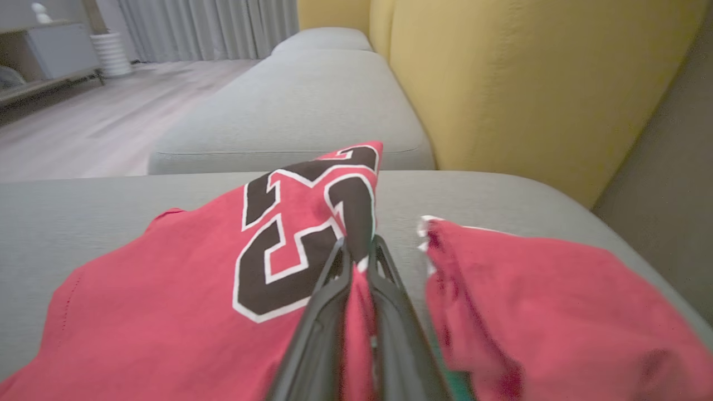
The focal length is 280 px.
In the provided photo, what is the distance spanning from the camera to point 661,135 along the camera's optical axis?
0.409 metres

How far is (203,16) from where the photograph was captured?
2.868m

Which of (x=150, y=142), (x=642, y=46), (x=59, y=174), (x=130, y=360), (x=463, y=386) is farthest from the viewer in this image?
(x=150, y=142)

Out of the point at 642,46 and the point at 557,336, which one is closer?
the point at 557,336

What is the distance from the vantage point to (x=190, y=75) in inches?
98.12

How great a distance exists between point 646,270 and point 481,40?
35.1 cm

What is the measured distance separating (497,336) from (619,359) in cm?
5.7

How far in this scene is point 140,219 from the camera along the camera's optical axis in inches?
9.92

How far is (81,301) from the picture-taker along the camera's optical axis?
150 millimetres

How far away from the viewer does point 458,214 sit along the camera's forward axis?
273 millimetres

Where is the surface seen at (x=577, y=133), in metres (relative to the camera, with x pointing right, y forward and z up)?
(0.343, 0.415, 0.138)

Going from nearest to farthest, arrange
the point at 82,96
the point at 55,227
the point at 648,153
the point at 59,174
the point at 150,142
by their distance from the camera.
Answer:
the point at 55,227 → the point at 648,153 → the point at 59,174 → the point at 150,142 → the point at 82,96

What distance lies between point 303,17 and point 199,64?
1454 millimetres

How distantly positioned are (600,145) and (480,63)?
240 millimetres

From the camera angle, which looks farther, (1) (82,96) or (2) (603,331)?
(1) (82,96)

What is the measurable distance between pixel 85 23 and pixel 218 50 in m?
1.169

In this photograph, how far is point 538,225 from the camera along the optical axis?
27.3 centimetres

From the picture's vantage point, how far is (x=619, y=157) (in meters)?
0.445

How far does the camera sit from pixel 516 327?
0.415 ft

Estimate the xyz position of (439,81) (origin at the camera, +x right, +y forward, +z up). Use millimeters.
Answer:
(164, 545, 282)

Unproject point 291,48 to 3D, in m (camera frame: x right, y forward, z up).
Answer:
(-0.352, 1.450, 0.933)

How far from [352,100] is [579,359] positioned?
611 millimetres

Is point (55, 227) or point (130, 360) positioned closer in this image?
point (130, 360)
